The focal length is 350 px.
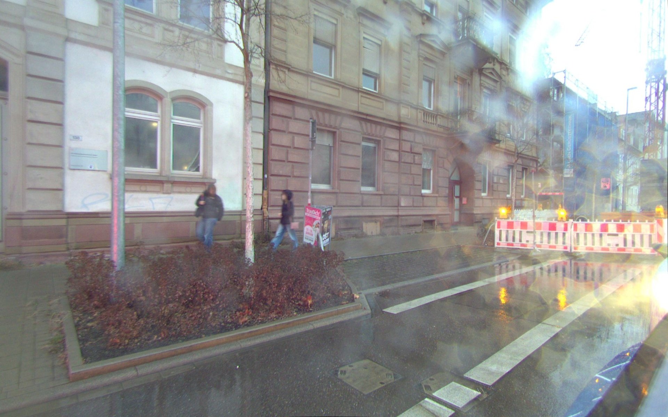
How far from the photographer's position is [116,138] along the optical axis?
7.72 meters

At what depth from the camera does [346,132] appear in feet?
39.3

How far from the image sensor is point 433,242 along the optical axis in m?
11.7

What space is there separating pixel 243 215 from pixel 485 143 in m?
13.3

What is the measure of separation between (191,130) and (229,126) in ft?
3.16

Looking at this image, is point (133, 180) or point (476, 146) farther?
point (476, 146)

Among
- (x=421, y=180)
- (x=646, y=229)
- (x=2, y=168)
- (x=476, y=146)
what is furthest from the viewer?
(x=476, y=146)

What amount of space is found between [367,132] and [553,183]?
65.0 ft

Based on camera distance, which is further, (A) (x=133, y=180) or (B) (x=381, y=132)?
(B) (x=381, y=132)

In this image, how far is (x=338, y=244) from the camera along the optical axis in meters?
10.6

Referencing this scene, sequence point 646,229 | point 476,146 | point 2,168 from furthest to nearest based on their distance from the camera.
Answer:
1. point 476,146
2. point 646,229
3. point 2,168

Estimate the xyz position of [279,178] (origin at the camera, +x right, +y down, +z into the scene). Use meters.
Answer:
(-1.49, -0.76, 10.28)

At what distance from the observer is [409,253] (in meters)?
9.81

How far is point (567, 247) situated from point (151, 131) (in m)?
12.4

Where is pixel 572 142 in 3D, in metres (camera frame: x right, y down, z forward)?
(15.57, -3.84, 22.10)

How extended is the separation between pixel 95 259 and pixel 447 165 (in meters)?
14.3

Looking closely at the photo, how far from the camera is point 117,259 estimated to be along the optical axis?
7.35m

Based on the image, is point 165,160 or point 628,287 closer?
point 165,160

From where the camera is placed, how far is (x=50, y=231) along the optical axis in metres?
6.92

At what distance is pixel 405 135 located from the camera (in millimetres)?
13955

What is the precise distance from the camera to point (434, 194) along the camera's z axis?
50.1ft

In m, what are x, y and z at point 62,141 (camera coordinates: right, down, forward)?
(-5.44, -1.23, 7.03)

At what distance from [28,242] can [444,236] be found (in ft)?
40.5
